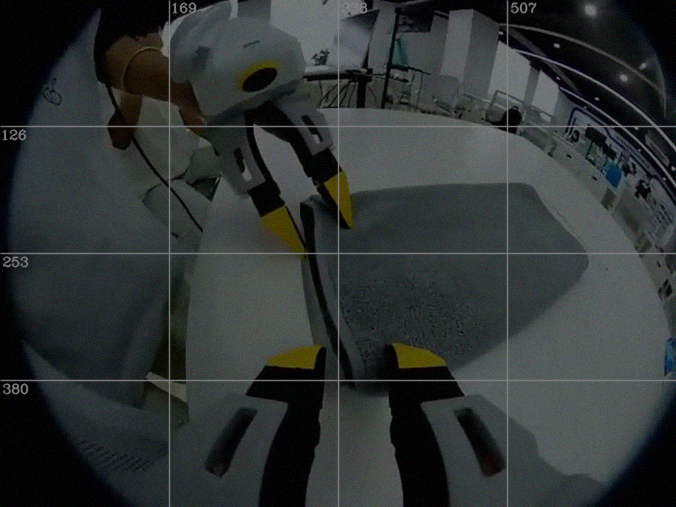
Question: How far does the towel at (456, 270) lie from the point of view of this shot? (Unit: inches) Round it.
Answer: 7 inches

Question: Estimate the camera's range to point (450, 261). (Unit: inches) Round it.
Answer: 7 inches

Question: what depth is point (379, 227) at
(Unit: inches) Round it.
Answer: 8 inches

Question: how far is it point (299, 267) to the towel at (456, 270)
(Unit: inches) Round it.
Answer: 5 inches

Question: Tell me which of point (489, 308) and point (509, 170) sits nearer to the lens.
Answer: Point (489, 308)

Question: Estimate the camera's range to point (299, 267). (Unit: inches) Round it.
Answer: 7 inches

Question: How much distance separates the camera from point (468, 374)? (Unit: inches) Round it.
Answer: 5 inches

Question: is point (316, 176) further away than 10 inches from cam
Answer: No

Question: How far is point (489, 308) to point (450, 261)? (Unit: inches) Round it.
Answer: 2 inches

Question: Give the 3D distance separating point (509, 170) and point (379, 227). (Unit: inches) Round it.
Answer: 16 inches

